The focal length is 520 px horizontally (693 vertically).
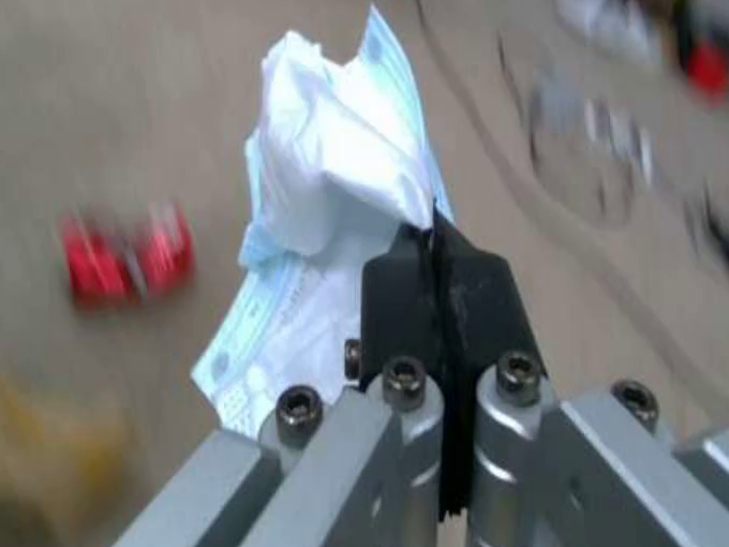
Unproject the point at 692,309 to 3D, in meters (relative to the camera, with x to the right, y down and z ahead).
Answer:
(0.678, 0.055, 1.063)

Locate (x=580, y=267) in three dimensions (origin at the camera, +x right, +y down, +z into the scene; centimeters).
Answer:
(40.8, -0.9, 97.8)

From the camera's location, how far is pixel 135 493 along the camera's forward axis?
0.454 metres

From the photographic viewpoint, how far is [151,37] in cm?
85.9

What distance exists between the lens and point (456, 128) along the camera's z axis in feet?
3.679

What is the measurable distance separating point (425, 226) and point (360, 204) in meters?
0.018

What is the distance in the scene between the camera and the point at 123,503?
44.8cm

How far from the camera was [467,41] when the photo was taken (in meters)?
1.490

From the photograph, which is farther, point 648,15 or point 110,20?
point 648,15

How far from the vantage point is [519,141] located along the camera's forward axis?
3.997ft

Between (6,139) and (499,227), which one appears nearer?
(6,139)

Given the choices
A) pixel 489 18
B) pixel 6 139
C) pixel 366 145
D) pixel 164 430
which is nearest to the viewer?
pixel 366 145

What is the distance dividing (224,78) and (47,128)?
0.964ft

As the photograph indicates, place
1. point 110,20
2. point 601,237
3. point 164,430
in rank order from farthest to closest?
point 601,237 → point 110,20 → point 164,430

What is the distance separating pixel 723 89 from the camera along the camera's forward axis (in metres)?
2.467

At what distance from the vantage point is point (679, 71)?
2502mm

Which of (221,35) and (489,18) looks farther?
(489,18)

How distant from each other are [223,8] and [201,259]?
550 mm

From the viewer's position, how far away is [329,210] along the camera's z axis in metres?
0.141

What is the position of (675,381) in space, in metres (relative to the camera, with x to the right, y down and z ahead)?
(0.531, 0.138, 0.880)

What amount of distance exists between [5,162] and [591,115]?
1.455 m

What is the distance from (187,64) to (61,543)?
1.986 ft

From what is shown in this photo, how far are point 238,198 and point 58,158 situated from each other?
215mm
